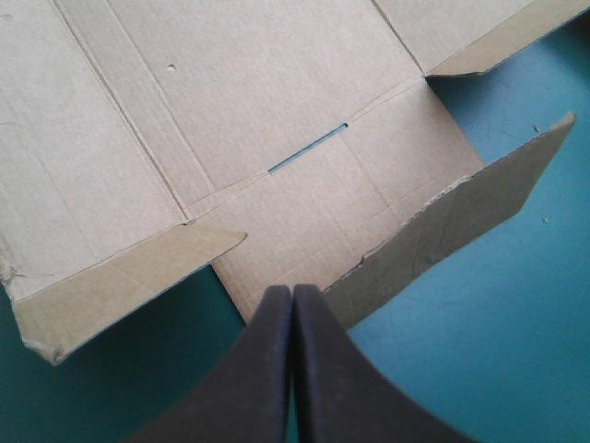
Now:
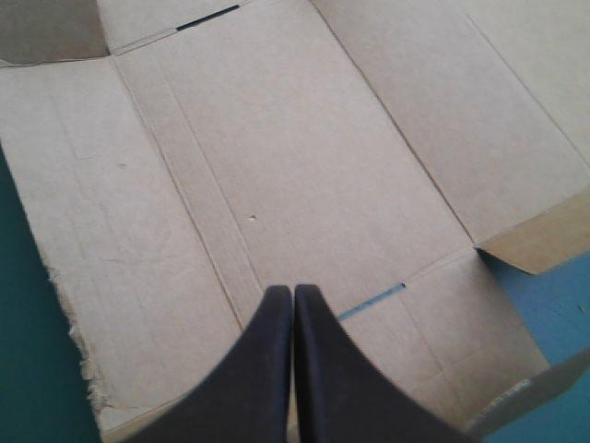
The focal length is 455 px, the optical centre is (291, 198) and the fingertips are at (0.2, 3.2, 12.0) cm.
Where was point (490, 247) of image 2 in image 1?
[439, 70]
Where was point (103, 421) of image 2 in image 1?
[14, 291]
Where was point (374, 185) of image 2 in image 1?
[310, 17]
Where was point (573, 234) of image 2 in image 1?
[527, 32]
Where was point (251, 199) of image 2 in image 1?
[167, 46]
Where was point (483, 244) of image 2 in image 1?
[432, 70]
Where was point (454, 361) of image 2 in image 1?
[402, 196]
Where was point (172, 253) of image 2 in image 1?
[79, 112]
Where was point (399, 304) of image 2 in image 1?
[342, 144]
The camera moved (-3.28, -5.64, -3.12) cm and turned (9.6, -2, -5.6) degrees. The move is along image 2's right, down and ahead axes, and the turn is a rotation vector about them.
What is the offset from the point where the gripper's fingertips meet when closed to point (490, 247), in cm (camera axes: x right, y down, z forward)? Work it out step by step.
In image 1: (439, 70)
Lens distortion: small
Corrected for the turn = (439, 70) rotated by (-9.6, 2, 5.6) degrees = (460, 163)
Parallax in y = 163 − 247 = -84 px
Pixels from centre = 163 − 198 = -35 px
Depth = (focal length × move down − pixels from centre × move ahead) ÷ parallax = (455 × (-5.64) − (-35) × (-3.12)) ÷ (-84) = (-2566.2 − 109.2) ÷ (-84) = -2675.4 ÷ (-84) = 31.9 cm
Right of the camera = (x − centre x) × depth ÷ focal length = (490 − 291) × 31.9 ÷ 455 = 14.0 cm
Down from the camera = (y − centre y) × depth ÷ focal length = (247 − 198) × 31.9 ÷ 455 = 3.4 cm
From the fingertips = (right, down, depth) − fingertips = (14.0, 3.4, 31.9) − (0.2, 3.2, 12.0) = (13.8, 0.2, 19.9) cm
If I closed now, would that point be between the fingertips? no
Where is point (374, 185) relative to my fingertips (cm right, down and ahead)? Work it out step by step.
In image 1: (310, 17)
Lens distortion: small
Corrected for the turn = (310, 17) rotated by (-9.6, 2, 5.6) degrees = (338, 103)
Parallax in y = 103 − 185 = -82 px
Pixels from centre = 103 − 198 = -95 px
Depth = (focal length × move down − pixels from centre × move ahead) ÷ parallax = (455 × (-5.64) − (-95) × (-3.12)) ÷ (-82) = (-2566.2 − 296.4) ÷ (-82) = -2862.6 ÷ (-82) = 34.9 cm
Right of the camera = (x − centre x) × depth ÷ focal length = (374 − 291) × 34.9 ÷ 455 = 6.4 cm
Down from the camera = (y − centre y) × depth ÷ focal length = (185 − 198) × 34.9 ÷ 455 = -1.0 cm
From the fingertips = (right, down, depth) − fingertips = (6.4, -1.0, 34.9) − (0.2, 3.2, 12.0) = (6.2, -4.2, 22.9) cm
If I closed now, would that point be between the fingertips? no
